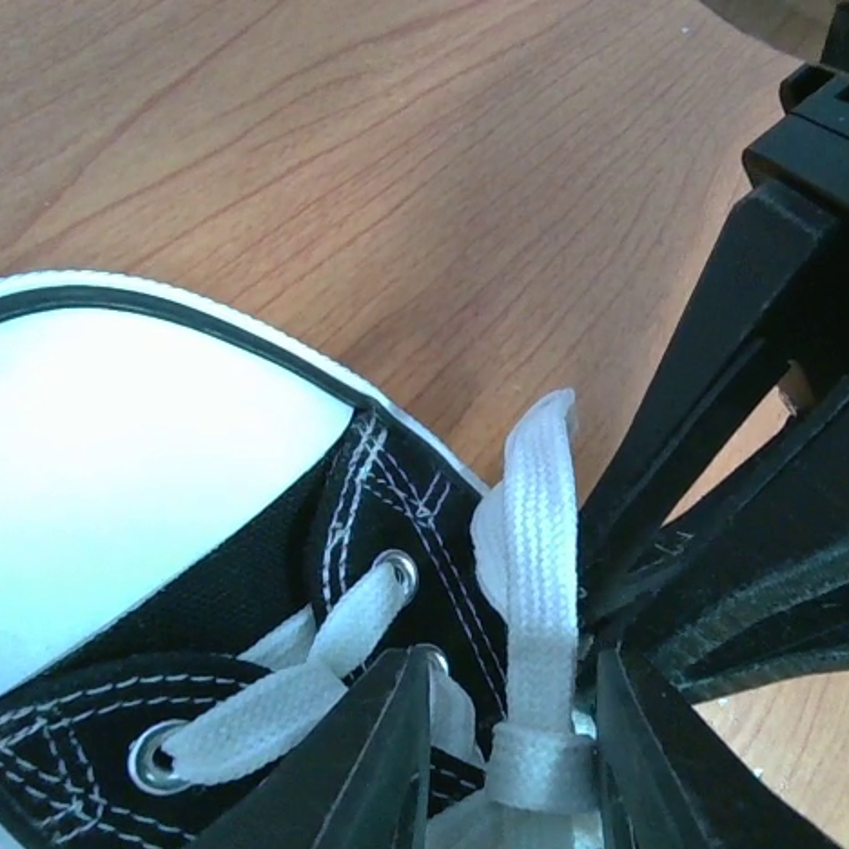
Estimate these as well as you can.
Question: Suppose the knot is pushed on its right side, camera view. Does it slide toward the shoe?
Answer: Yes

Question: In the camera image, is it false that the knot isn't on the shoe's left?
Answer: No

